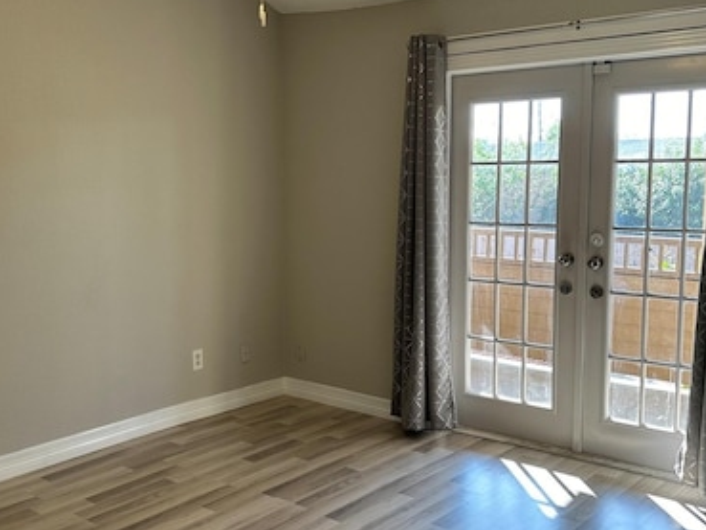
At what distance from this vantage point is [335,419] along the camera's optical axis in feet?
16.9

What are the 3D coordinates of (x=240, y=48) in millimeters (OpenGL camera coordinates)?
(-750, 1426, -5189)

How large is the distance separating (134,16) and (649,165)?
2908 millimetres

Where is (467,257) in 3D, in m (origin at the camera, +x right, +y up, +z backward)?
(0.68, 0.05, -4.89)

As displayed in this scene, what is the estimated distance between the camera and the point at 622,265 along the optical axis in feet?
14.2

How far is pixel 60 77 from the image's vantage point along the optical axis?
13.4ft

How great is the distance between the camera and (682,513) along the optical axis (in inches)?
150

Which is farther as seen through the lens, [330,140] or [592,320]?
[330,140]

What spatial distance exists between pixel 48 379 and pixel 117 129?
1.45 m

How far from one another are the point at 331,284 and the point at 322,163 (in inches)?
32.3

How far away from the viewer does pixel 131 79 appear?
447 centimetres

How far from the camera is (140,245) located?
459 cm

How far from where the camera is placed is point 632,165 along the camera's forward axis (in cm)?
426

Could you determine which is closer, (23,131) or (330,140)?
(23,131)

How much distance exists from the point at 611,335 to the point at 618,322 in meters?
0.08

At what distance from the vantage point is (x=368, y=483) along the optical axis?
13.4ft

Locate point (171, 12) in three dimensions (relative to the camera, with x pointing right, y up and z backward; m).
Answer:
(-1.09, 1.52, -4.68)

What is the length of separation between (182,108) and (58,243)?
122 centimetres

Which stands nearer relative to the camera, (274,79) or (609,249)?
(609,249)

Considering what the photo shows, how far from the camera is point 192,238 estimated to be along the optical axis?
4.93 meters

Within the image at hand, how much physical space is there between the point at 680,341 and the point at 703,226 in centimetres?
59
